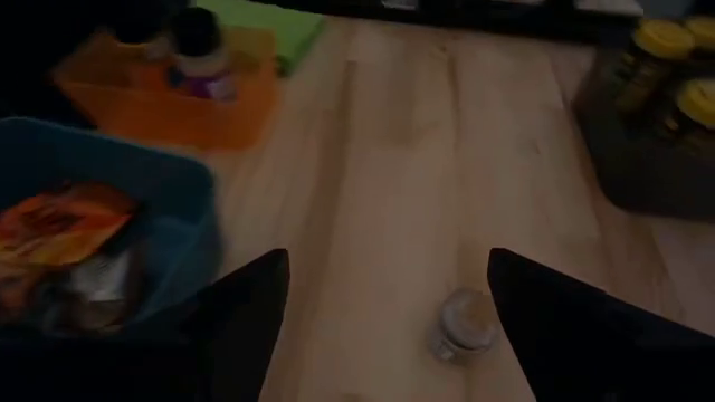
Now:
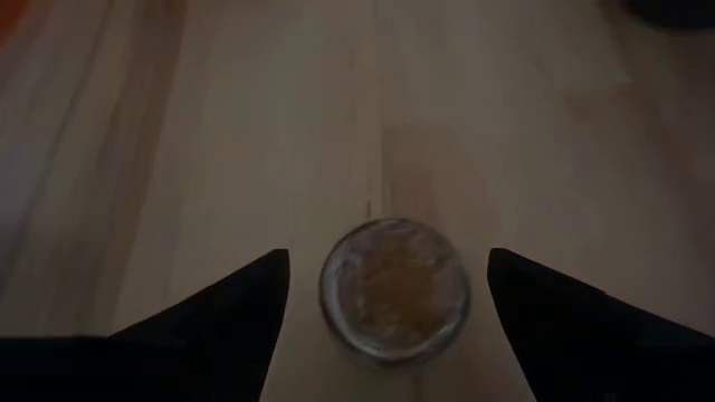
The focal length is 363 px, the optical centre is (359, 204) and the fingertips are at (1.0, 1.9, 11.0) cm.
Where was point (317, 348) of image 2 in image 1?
[419, 350]
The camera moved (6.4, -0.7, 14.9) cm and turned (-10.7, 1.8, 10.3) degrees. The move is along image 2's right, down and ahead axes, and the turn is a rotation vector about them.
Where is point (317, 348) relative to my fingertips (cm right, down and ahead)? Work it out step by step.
In image 1: (419, 350)
Lens distortion: small
Without the rotation = (419, 350) rotated by (10.7, -1.8, -10.3) degrees = (422, 265)
Shift in x = 422 − 317 = 105 px
Pixels from centre = 422 − 359 = 63 px
Depth = (focal length × move right − pixels from centre × move ahead) / shift = (363 × 6.4 − 63 × 14.9) / 105 = (2323.2 − 938.7) / 105 = 1384.5 / 105 = 13.2 cm
Right of the camera = (x − centre x) × depth / focal length = (317 − 359) × 13.2 / 363 = -1.5 cm
Down from the camera = (y − centre y) × depth / focal length = (348 − 204) × 13.2 / 363 = 5.2 cm
Offset = (right, down, depth) − fingertips = (-1.5, 5.2, 13.2) − (1.0, 1.9, 11.0) = (-2.5, 3.3, 2.2) cm
Between the fingers? no
